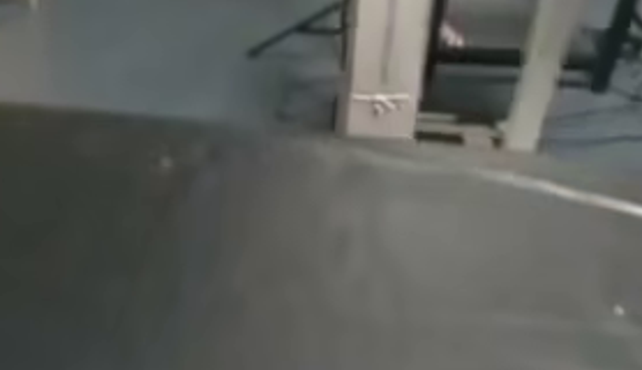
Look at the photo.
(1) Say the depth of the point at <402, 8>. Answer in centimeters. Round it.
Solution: 122 cm.
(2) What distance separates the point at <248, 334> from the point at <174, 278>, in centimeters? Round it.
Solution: 6 cm.
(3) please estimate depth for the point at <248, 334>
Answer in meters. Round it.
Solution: 0.39 m.
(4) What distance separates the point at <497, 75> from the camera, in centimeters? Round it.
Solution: 246 cm.
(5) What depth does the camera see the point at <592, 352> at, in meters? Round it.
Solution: 0.40 m.
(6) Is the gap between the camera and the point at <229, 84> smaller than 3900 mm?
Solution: Yes.
